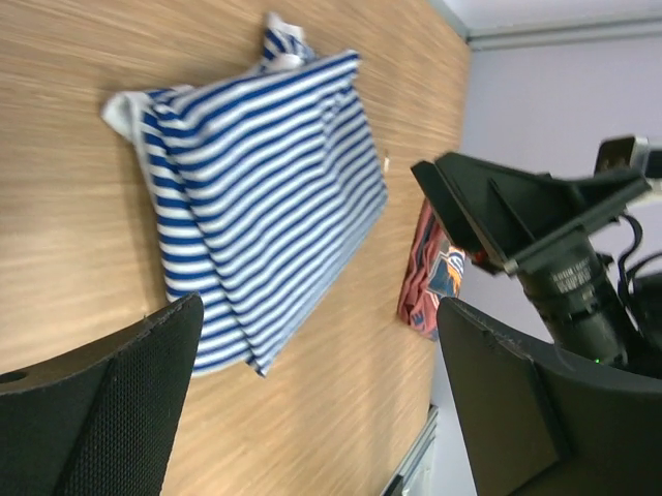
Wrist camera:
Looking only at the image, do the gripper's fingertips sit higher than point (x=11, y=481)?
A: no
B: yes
B
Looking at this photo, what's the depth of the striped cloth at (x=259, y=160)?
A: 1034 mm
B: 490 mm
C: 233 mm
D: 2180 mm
C
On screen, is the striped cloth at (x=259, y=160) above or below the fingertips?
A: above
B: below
A
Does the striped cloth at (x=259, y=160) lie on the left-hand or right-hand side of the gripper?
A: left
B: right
A
